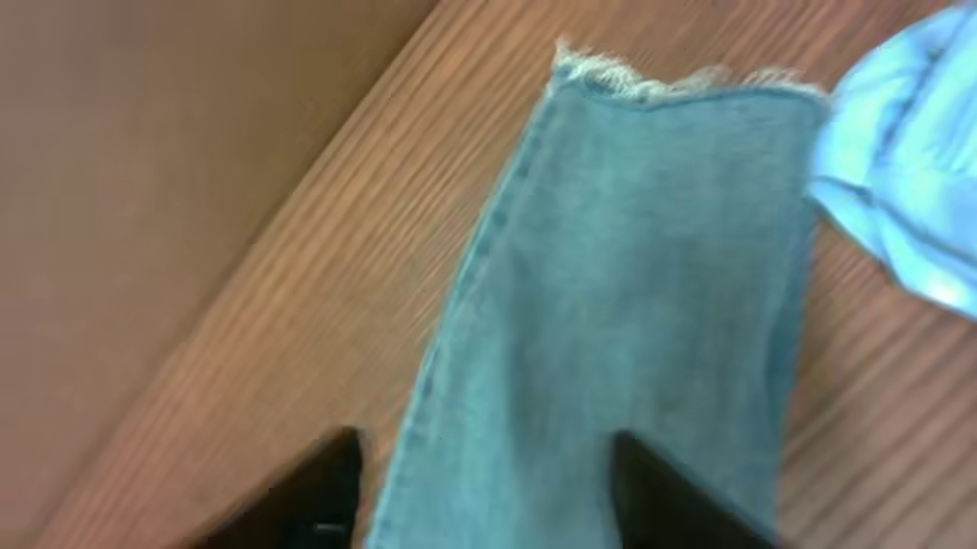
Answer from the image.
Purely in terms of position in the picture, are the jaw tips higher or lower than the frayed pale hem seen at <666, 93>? lower
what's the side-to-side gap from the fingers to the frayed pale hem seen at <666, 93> 8.2 cm to the right
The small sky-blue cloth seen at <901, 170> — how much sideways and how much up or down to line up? 14.7 cm to the right; 3.2 cm up
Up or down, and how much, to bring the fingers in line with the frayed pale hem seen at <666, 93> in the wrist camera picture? 5.2 cm up
